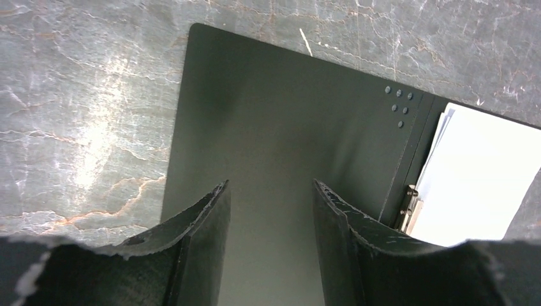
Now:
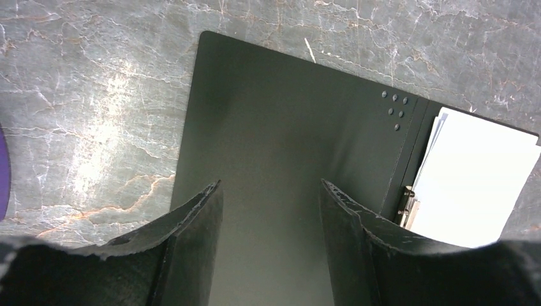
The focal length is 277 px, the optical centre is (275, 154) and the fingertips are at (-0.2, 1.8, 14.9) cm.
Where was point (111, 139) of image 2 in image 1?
[93, 141]
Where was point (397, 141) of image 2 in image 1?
[400, 139]
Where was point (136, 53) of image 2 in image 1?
[116, 48]
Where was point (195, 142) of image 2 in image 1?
[187, 143]
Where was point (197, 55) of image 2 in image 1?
[187, 49]
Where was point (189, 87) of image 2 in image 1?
[178, 84]
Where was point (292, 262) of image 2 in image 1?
[290, 263]
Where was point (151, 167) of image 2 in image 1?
[138, 169]
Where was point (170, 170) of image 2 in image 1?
[159, 172]
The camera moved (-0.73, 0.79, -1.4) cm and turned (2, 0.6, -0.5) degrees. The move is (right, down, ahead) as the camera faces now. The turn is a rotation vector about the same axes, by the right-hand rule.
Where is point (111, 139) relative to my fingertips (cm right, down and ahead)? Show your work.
Match in image 1: (93, 141)
Lens distortion: small
Corrected for the turn = (93, 141) rotated by (-2, -0.6, 0.5) degrees = (89, 149)
Parallax in x = 89 - 111 = -22 px
Pixels from centre = 89 - 275 = -186 px
Depth = (focal length * move right - pixels from centre * move ahead) / parallax = (277 * (-0.73) - (-186) * (-1.4)) / (-22) = (-202.21 - 260.4) / (-22) = -462.61 / (-22) = 21.0 cm
Right of the camera = (x - centre x) * depth / focal length = (111 - 275) * 21.0 / 277 = -12.4 cm
Down from the camera = (y - centre y) * depth / focal length = (139 - 154) * 21.0 / 277 = -1.1 cm
From the fingertips = (right, down, depth) - fingertips = (-12.4, -1.1, 21.0) - (-0.2, 1.8, 14.9) = (-12.2, -2.9, 6.1) cm
Would the fingertips close on that exact spot? no
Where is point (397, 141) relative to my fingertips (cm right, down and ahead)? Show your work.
Match in image 1: (400, 139)
Lens distortion: small
Corrected for the turn = (400, 139) rotated by (-2, -0.6, 0.5) degrees = (396, 150)
Parallax in y = 150 - 141 = 9 px, too small to triangulate
Estimated depth ~ 31.2 cm
Right of the camera = (x - centre x) * depth / focal length = (397 - 275) * 31.2 / 277 = 13.7 cm
Down from the camera = (y - centre y) * depth / focal length = (141 - 154) * 31.2 / 277 = -1.5 cm
From the fingertips = (right, down, depth) - fingertips = (13.7, -1.5, 31.2) - (-0.2, 1.8, 14.9) = (13.9, -3.3, 16.3) cm
Would the fingertips close on that exact spot? no
